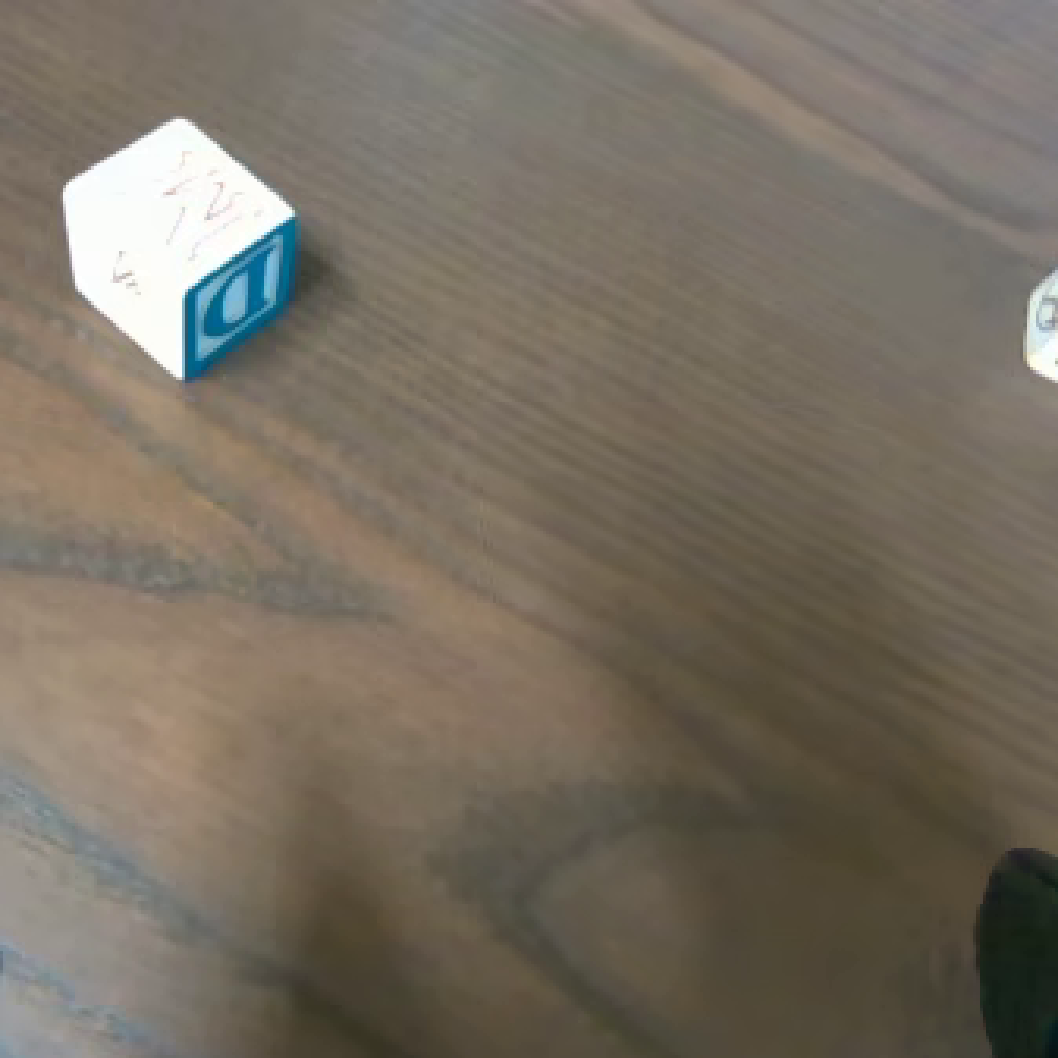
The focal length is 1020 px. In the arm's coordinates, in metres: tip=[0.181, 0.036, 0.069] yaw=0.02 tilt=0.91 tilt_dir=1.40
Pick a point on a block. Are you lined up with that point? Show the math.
Block: pixel (180, 230)
Going straight down, the gripper lands at: (350, 989)
Offset right in the picture ≈ -0.042 m
Offset up in the picture ≈ 0.119 m
Picture right, in the arm's axes = (cos(yaw), sin(yaw)) = (cos(0.02), sin(0.02)) = (1.000, 0.020)
Picture up, in the arm's axes = (-sin(yaw), cos(yaw)) = (-0.020, 1.000)
Move = offset right × picture right + offset up × picture up = -0.042 × (1.000, 0.020) + 0.119 × (-0.020, 1.000) = (-0.044, 0.118) m
New position = tip + move = (0.181, 0.036) + (-0.044, 0.118) = (0.137, 0.154) m
Length of the move = √((-0.044)² + 0.118²) = 0.126 m
Lined up (within 0.02 m)? 0.126 ≥ 0.02, so no
